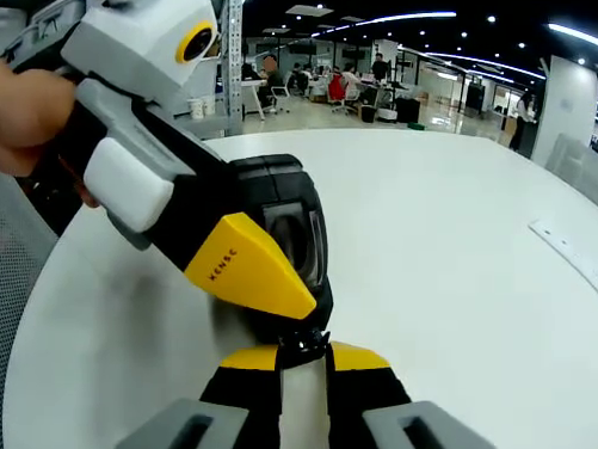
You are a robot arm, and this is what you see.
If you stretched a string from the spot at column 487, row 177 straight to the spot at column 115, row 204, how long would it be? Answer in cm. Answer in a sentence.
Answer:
In the real scene, the spot at column 487, row 177 and the spot at column 115, row 204 are separated by 50.8 cm, point to point.
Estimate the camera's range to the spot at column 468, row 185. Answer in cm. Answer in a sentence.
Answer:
The spot at column 468, row 185 appears at a camera distance of 32.1 cm.
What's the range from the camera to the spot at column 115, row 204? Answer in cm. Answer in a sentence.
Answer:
The spot at column 115, row 204 lies at roughly 6.6 cm from the camera.
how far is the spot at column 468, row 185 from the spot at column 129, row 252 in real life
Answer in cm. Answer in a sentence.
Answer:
Measured point to point, the spot at column 129, row 252 and the spot at column 468, row 185 are 44.0 cm apart.
